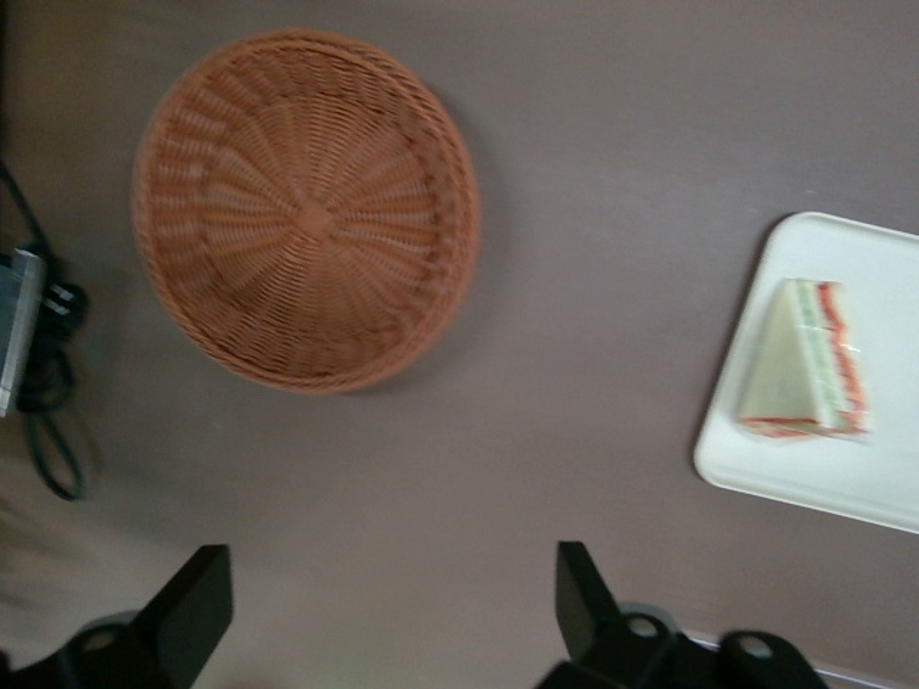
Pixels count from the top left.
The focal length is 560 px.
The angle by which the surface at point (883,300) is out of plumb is 90°.
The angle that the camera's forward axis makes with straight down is 12°.
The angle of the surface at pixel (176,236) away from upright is 37°.
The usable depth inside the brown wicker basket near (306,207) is 4.7cm.
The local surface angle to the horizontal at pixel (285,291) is 3°.
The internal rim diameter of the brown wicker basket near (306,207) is 27.6cm.
